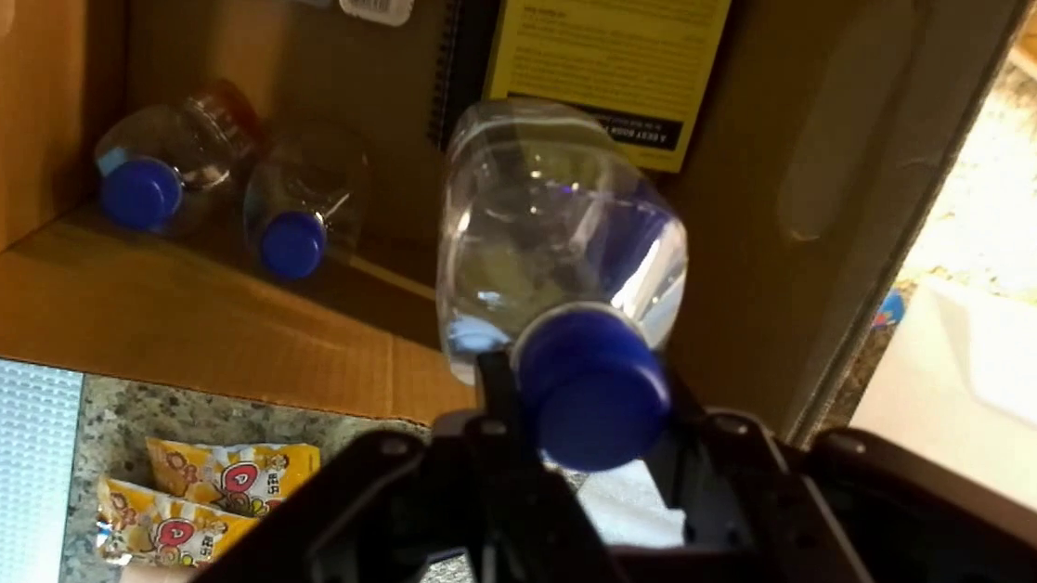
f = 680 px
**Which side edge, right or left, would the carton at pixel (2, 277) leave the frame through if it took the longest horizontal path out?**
Right.

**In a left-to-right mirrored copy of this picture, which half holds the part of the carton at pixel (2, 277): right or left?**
Right.

